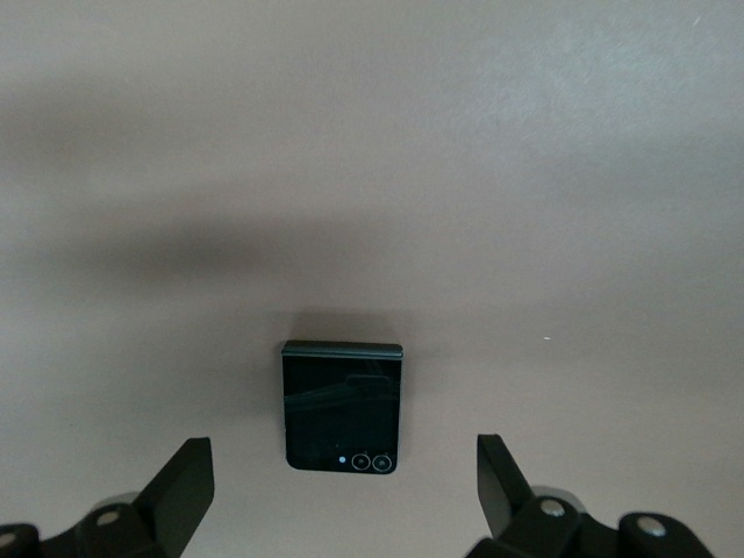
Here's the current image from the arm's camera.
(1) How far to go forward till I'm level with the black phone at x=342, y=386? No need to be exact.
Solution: About 0.10 m.
